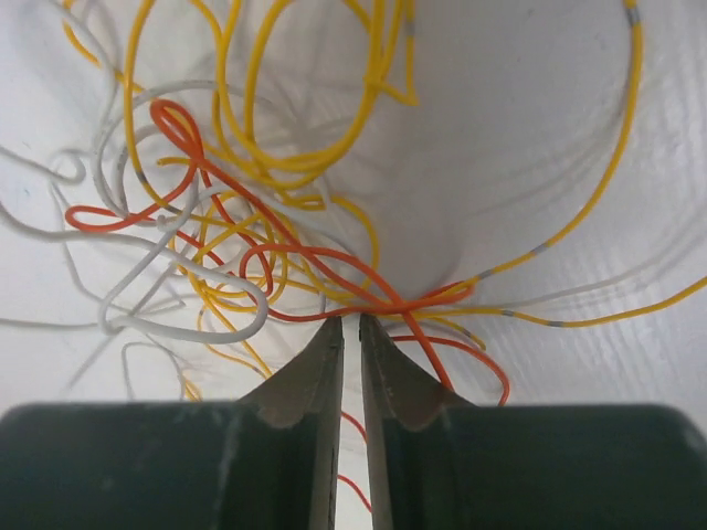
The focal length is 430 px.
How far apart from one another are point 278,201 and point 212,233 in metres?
0.04

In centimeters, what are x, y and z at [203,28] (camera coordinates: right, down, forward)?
(-3.8, -6.1, 10.8)

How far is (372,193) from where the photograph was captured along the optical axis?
119mm

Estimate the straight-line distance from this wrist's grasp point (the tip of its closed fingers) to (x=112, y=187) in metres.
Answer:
0.10

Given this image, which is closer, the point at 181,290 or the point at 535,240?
the point at 535,240

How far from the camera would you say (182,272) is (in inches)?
6.84

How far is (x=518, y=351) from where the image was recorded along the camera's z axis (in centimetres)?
13.4

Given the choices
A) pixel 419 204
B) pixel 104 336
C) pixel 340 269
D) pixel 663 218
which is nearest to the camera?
pixel 663 218

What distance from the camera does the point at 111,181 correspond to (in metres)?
0.16

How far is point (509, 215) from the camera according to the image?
109mm

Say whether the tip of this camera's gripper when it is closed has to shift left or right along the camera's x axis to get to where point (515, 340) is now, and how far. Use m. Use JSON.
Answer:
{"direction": "right", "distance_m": 0.051}

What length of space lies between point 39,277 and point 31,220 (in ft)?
0.15

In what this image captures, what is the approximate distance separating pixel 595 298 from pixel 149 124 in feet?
0.46

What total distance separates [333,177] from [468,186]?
0.04m

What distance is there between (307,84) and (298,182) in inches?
1.03

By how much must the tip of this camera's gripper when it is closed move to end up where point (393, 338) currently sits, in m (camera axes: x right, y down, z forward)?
(0.015, 0.006, 0.003)

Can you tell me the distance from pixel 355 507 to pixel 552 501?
256 mm

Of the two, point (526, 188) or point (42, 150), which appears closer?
point (526, 188)

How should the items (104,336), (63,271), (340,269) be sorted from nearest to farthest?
(340,269) → (63,271) → (104,336)

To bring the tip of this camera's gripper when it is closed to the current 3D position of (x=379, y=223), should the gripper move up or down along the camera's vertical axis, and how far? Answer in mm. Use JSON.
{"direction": "up", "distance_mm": 31}

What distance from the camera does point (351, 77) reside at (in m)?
0.10

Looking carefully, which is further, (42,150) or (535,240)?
(42,150)

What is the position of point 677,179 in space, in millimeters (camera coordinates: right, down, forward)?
(68, -19, 90)

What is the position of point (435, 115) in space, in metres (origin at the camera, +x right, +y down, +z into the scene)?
(0.019, -0.036, 0.100)

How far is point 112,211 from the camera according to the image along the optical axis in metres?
0.17

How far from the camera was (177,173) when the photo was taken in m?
0.14

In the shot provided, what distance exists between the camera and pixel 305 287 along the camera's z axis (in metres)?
0.15
